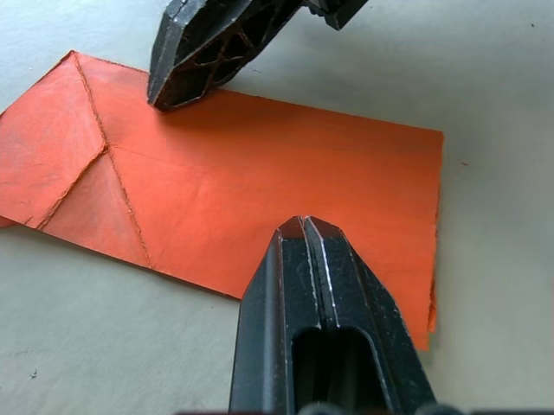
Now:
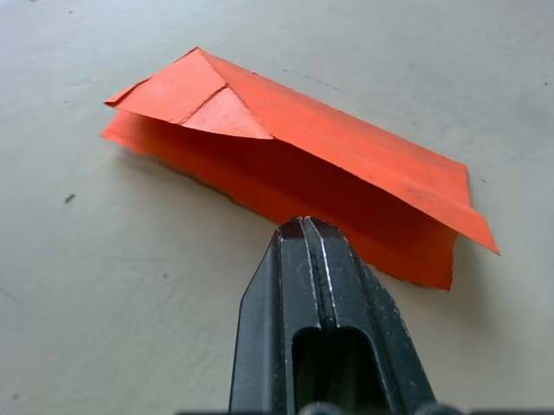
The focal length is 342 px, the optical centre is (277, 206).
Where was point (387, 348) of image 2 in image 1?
on the gripper
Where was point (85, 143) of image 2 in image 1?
out of view
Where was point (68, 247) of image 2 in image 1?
out of view
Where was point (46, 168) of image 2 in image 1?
out of view
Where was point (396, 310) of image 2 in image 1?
on the gripper
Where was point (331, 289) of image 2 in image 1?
on the gripper
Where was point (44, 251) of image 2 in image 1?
out of view
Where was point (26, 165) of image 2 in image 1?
out of view
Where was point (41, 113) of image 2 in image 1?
out of view
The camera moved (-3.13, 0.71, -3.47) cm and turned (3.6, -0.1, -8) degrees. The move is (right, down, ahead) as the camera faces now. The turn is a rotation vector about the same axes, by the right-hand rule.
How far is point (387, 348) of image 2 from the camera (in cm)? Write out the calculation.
In image 1: it moves with the camera, so can't triangulate
Depth by eye ≈ 5.7 cm
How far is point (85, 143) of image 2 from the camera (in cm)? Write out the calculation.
In image 1: out of view, so can't triangulate
Depth by eye ≈ 13.0 cm
